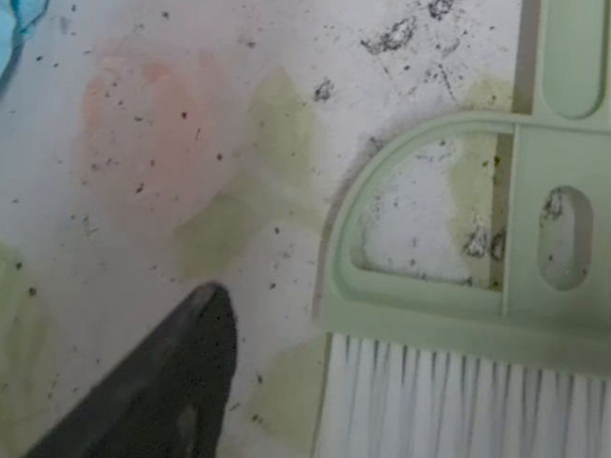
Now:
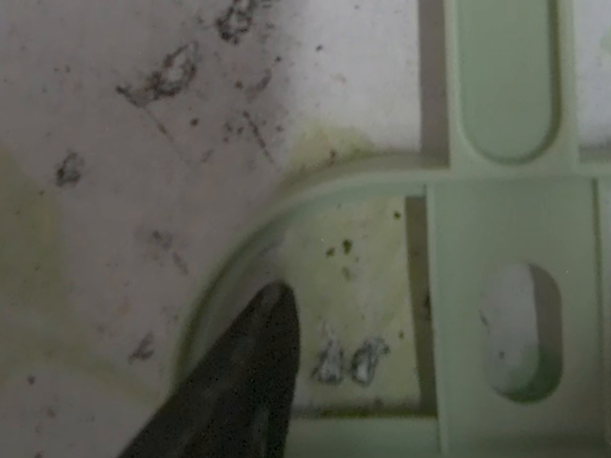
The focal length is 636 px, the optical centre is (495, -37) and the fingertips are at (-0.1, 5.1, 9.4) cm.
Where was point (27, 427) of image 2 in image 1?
[269, 264]
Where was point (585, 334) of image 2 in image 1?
[606, 247]
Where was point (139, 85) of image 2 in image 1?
[375, 41]
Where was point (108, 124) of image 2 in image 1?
[352, 64]
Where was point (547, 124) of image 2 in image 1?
[596, 96]
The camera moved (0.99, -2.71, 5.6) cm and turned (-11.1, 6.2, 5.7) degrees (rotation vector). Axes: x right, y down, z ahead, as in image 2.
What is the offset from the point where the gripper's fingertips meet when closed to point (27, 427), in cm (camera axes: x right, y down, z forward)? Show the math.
Match in image 1: (269, 264)
Lens distortion: small
Without the rotation = (269, 264) rotated by (11.1, -6.2, -5.7) degrees = (233, 156)
Parallax in y = 156 − 427 = -271 px
Pixels from centre = 156 − (-37) = 193 px
Depth = (focal length × move down − pixels from centre × move ahead) / parallax = (636 × (-2.71) − 193 × 5.6) / (-271) = (-1723.56 − 1080.8) / (-271) = -2804.36 / (-271) = 10.3 cm
Right of the camera ≈ -7.6 cm
Down from the camera ≈ 7.1 cm
From the fingertips = (right, down, depth) − fingertips = (-7.6, 7.1, 10.3) − (-0.1, 5.1, 9.4) = (-7.5, 2.0, 0.9) cm
Between the fingers? no
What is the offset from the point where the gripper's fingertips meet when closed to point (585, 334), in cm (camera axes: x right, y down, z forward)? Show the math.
Match in image 1: (606, 247)
Lens distortion: small
Without the rotation = (606, 247) rotated by (11.1, -6.2, -5.7) degrees = (551, 99)
Parallax in y = 99 − 334 = -235 px
Pixels from centre = 99 − (-37) = 136 px
Depth = (focal length × move down − pixels from centre × move ahead) / parallax = (636 × (-2.71) − 136 × 5.6) / (-235) = (-1723.56 − 761.6) / (-235) = -2485.16 / (-235) = 10.6 cm
Right of the camera ≈ 1.5 cm
Down from the camera ≈ 5.8 cm
From the fingertips = (right, down, depth) − fingertips = (1.5, 5.8, 10.6) − (-0.1, 5.1, 9.4) = (1.6, 0.7, 1.2) cm
Between the fingers? maybe
